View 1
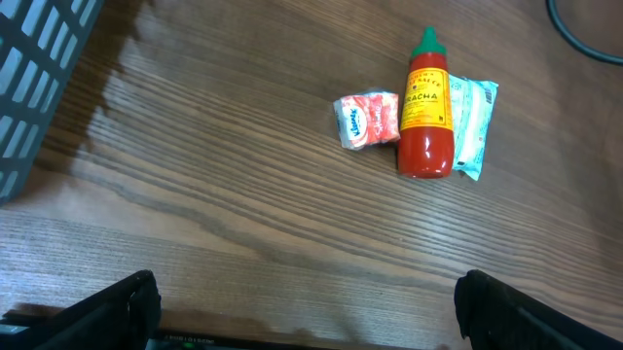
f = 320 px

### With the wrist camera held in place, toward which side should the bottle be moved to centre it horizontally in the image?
Left

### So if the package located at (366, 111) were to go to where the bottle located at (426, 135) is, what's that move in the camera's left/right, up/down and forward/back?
Right by 6.4 centimetres, down by 2.6 centimetres and back by 0.3 centimetres

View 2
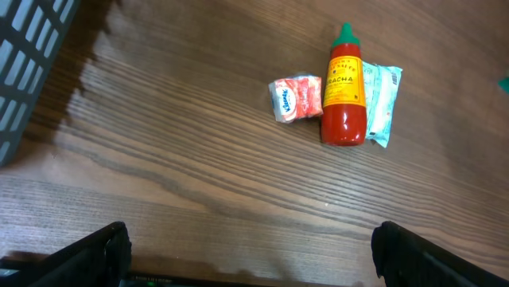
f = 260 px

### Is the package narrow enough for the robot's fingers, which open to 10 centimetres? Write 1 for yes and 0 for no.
1

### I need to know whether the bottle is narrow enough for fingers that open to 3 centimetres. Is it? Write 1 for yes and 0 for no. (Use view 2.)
0

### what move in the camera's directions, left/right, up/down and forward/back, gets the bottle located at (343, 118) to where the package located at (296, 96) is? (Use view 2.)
Left by 6.2 centimetres, up by 2.9 centimetres and forward by 0.3 centimetres

